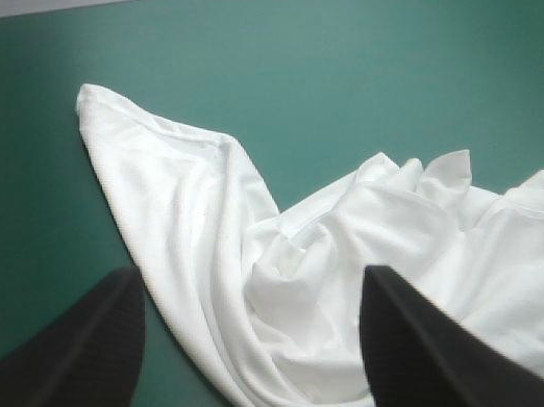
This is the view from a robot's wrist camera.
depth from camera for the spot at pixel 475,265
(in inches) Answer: 15.5 in
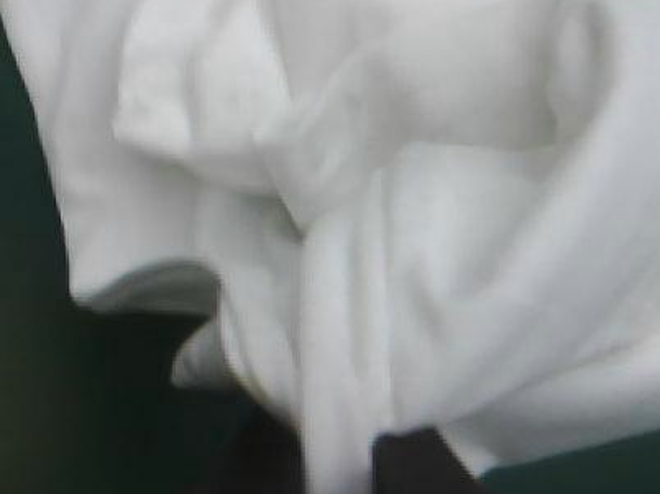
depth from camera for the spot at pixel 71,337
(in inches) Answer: 8.7 in
